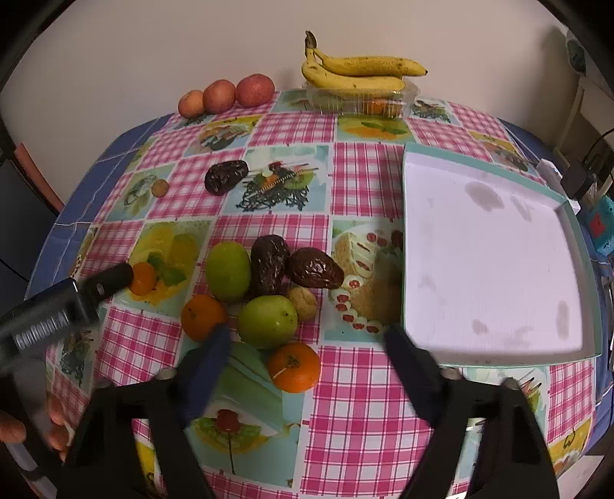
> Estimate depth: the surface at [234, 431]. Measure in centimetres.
~14.1 cm
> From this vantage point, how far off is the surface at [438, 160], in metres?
~0.230 m
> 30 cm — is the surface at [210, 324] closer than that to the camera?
Yes
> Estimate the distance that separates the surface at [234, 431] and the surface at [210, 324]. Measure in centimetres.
~8.7 cm
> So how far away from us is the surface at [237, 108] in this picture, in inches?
~15.8 in
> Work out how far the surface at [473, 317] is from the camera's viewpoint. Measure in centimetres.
~16.1 cm
